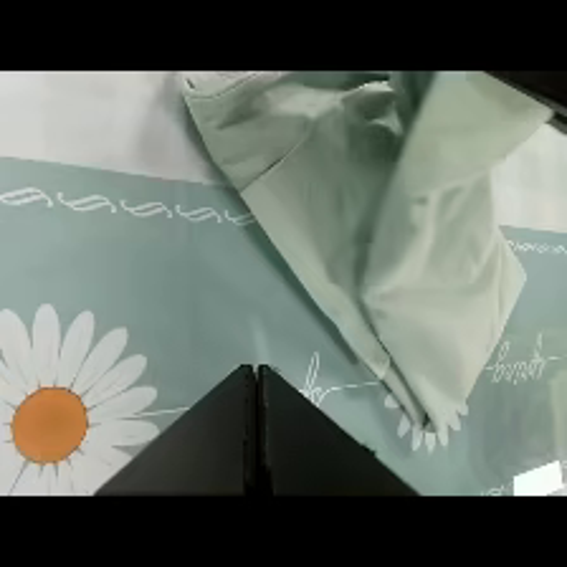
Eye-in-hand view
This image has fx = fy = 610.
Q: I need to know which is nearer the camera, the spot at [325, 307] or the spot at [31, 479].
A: The spot at [31, 479]
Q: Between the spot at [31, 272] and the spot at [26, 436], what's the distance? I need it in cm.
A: Roughly 8.0 centimetres
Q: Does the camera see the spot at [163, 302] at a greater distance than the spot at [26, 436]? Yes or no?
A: Yes
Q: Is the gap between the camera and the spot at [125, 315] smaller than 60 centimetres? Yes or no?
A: Yes
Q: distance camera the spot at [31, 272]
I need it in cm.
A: Roughly 30.0 centimetres
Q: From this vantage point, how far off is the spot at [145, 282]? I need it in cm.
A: Roughly 33.9 centimetres
